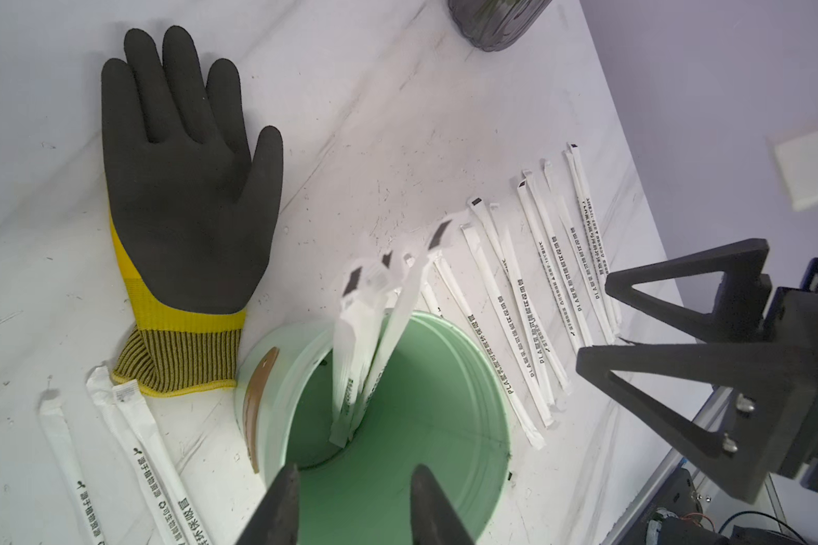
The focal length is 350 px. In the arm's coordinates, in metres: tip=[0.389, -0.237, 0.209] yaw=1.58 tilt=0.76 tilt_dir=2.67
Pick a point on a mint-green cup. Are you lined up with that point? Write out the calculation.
Mint-green cup: at (435, 419)
Going straight down, the gripper lands at: (259, 403)
Gap right in the picture ≈ 0.090 m
Gap up in the picture ≈ -0.004 m
Picture right, in the arm's axes = (cos(yaw), sin(yaw)) = (cos(1.58), sin(1.58)) = (-0.009, 1.000)
Picture up, in the arm's axes = (-sin(yaw), cos(yaw)) = (-1.000, -0.009)
Move = gap right × picture right + gap up × picture up = 0.090 × (-0.009, 1.000) + (-0.004) × (-1.000, -0.009) = (0.003, 0.090) m
Goal = tip + move = (0.389, -0.237) + (0.003, 0.090) = (0.392, -0.147) m
Length of the move = √(0.003² + 0.090²) = 0.090 m
Lined up (within 0.02 m)? 0.090 ≥ 0.02, so no
